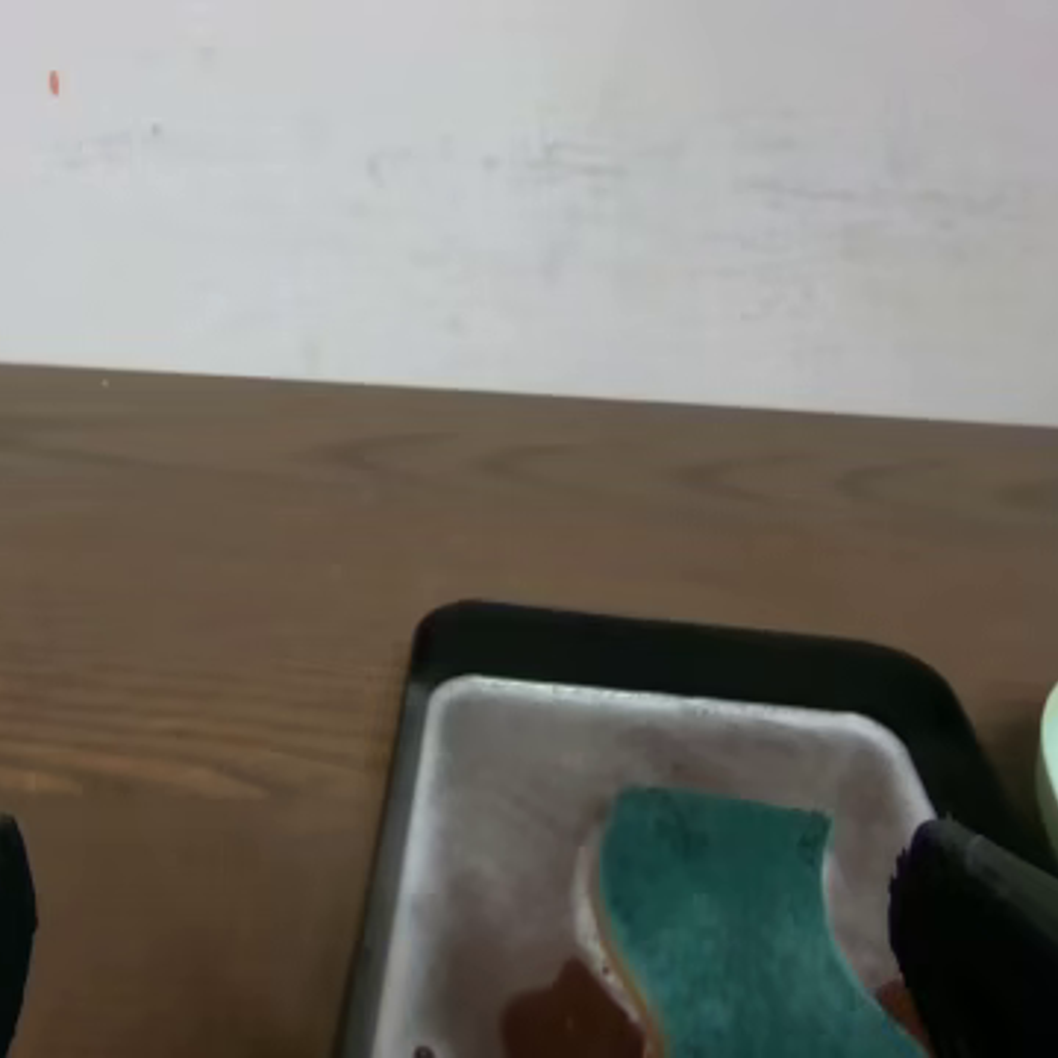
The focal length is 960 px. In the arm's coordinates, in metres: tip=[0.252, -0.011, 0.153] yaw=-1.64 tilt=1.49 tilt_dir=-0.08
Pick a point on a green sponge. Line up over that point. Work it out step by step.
Green sponge: at (709, 862)
Where the gripper would land: below the image
Offset right in the image ~ 0.086 m
Offset up in the image ~ 0.128 m
Image right, in the arm's axes = (cos(yaw), sin(yaw)) = (cos(-1.64), sin(-1.64)) = (-0.069, -0.998)
Image up, in the arm's axes = (-sin(yaw), cos(yaw)) = (0.998, -0.069)
Move = offset right * image right + offset up * image up = 0.086 * (-0.069, -0.998) + 0.128 * (0.998, -0.069) = (0.122, -0.095) m
Target = tip + move = (0.252, -0.011) + (0.122, -0.095) = (0.374, -0.106) m
Length of the move = sqrt(0.122**2 + (-0.095)**2) = 0.155 m
Lined up to begin with (within 0.02 m)? 0.155 >= 0.02, so no
